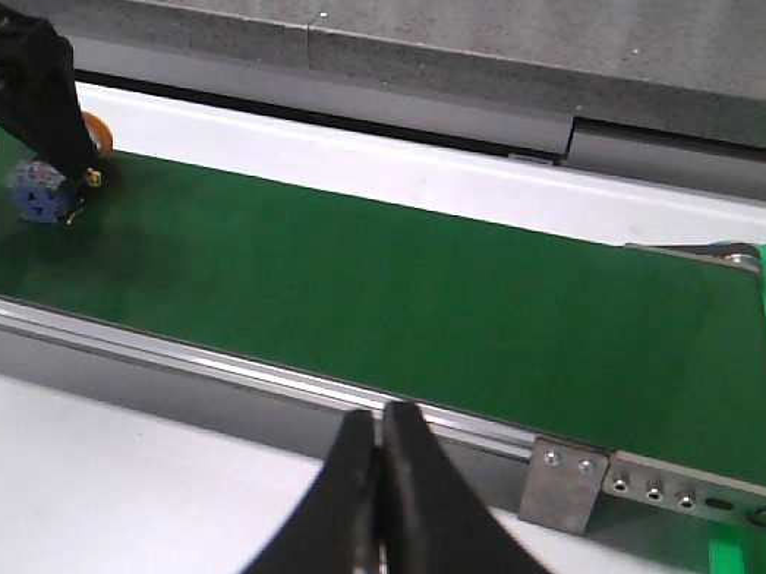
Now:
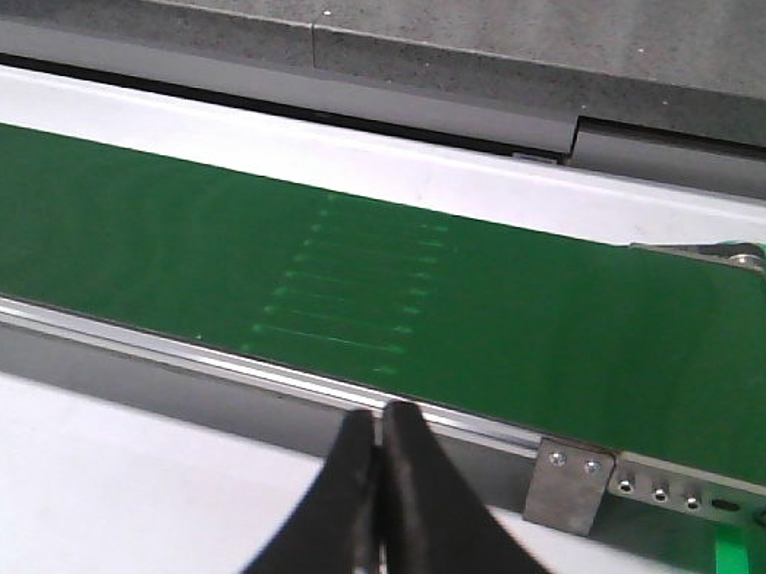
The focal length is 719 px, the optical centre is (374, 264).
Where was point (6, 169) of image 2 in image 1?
[2, 170]
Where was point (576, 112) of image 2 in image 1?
[571, 112]
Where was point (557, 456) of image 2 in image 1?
[551, 455]
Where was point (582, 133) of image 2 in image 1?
[577, 134]
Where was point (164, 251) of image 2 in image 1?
[160, 252]
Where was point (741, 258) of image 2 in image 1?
[736, 258]
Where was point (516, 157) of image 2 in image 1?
[512, 158]
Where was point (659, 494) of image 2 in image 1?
[654, 493]
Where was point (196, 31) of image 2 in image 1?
[192, 32]
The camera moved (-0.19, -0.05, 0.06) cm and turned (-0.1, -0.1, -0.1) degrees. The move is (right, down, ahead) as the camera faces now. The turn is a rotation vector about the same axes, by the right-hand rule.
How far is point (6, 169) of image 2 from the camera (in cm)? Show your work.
In image 1: (2, 170)
Lens distortion: small
Corrected for the turn = (2, 170) rotated by (0.1, 0.1, 0.1) degrees = (4, 168)
Disparity in x = 4 − 6 = -2 px, too small to triangulate
Depth ≈ 48.5 cm
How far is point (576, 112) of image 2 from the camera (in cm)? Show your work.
In image 1: (571, 112)
Lens distortion: small
Corrected for the turn = (571, 112) rotated by (0.1, 0.1, 0.1) degrees = (573, 111)
Disparity in x = 573 − 576 = -3 px, too small to triangulate
Depth ≈ 57.3 cm
